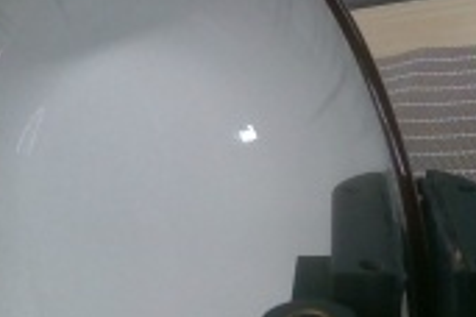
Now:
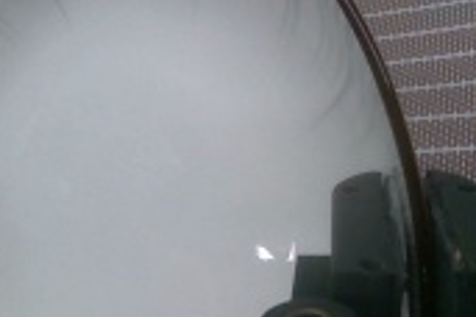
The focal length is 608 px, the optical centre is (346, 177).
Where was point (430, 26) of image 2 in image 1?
out of view
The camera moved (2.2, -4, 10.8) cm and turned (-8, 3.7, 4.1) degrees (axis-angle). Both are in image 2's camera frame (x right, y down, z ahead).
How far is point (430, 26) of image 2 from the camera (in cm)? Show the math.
In image 1: out of view, so can't triangulate
Depth by eye ≈ 21.9 cm
